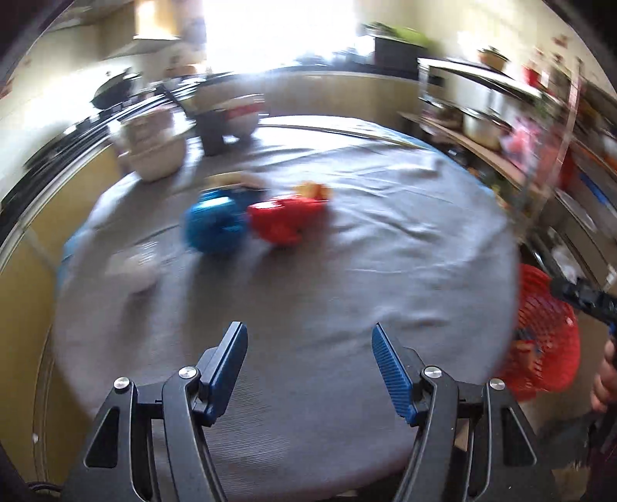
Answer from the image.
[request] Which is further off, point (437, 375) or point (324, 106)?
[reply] point (324, 106)
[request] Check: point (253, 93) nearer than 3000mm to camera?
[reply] Yep
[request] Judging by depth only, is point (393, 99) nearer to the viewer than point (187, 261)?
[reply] Nope
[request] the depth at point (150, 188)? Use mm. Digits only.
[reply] 408
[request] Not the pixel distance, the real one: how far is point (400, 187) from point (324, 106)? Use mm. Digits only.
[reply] 1331
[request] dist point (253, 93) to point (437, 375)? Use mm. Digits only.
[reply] 1673
